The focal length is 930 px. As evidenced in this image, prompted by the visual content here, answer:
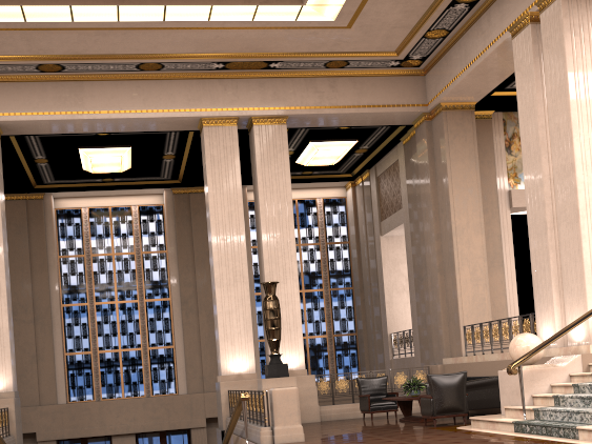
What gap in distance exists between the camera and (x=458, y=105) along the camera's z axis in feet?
64.5

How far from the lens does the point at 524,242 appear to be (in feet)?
92.3

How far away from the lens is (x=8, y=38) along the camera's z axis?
17033 mm

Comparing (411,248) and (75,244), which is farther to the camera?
(75,244)

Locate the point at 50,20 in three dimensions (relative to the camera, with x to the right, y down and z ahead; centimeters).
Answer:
(-417, -338, 1639)

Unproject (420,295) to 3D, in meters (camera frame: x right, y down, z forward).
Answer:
(2.87, 1.69, 21.38)

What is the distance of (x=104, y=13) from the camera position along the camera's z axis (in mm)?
16261

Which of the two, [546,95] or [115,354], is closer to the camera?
[546,95]

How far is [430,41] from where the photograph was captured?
18563mm

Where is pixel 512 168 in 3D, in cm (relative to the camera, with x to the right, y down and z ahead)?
(472, -114, 2048)

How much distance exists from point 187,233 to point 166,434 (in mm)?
5537

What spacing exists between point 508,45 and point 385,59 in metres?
3.48

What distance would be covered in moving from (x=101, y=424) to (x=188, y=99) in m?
9.61

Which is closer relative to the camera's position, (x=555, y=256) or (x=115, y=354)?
(x=555, y=256)

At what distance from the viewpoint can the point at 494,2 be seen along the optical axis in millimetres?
16525

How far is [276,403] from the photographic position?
526 inches

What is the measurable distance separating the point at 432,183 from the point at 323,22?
4512 mm

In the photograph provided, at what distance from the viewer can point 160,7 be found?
639 inches

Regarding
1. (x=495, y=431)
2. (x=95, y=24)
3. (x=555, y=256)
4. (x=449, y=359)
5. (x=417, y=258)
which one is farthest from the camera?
(x=417, y=258)

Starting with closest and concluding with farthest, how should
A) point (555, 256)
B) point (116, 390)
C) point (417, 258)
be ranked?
point (555, 256) < point (417, 258) < point (116, 390)

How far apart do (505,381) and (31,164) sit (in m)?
13.7

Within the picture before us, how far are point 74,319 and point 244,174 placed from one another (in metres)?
6.17

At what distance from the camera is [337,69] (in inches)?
780
